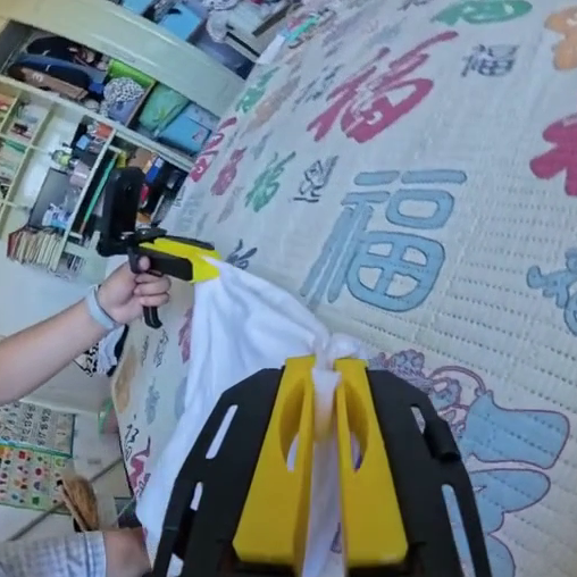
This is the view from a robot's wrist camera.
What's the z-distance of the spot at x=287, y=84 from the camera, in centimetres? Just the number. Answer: 65.0
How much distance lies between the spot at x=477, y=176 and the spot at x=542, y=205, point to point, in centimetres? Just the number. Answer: 5.7
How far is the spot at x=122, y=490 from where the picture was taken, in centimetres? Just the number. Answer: 151.4
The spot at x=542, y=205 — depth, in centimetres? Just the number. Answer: 16.9
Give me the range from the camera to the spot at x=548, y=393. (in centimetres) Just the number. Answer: 12.8
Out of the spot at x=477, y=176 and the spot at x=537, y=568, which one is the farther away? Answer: spot at x=477, y=176
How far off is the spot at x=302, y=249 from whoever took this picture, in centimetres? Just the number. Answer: 33.5
